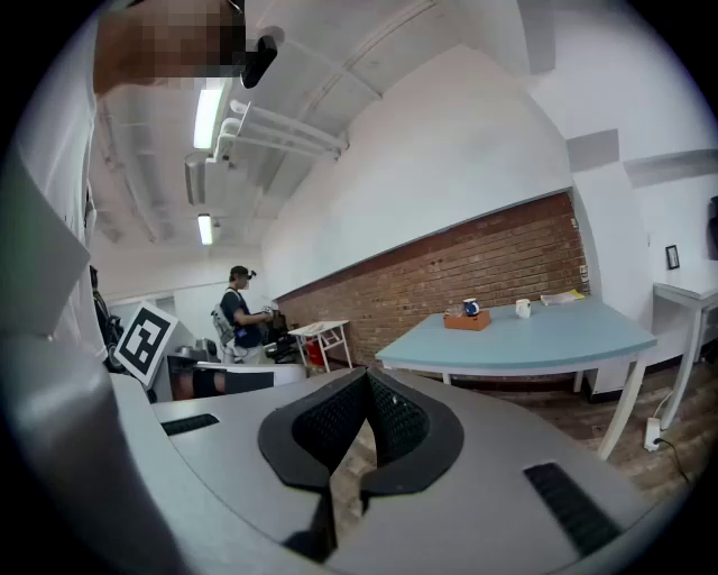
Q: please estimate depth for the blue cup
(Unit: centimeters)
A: 83
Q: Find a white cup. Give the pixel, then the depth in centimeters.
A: (523, 308), 69 cm
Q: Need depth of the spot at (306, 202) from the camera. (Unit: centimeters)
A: 238
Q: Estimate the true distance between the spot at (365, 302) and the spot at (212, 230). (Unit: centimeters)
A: 353
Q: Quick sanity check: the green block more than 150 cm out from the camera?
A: can't see any green block
